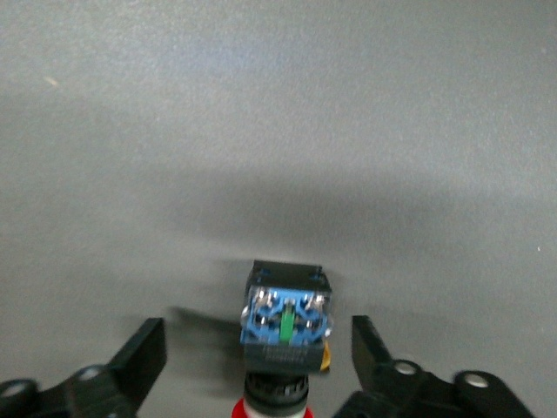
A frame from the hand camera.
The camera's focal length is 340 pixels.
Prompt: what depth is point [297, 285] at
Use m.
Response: 0.136

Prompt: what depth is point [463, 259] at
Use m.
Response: 0.160

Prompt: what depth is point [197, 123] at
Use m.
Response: 0.141

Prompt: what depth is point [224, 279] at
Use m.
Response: 0.157

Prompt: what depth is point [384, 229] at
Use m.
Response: 0.155

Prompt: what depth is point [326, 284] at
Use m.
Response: 0.140

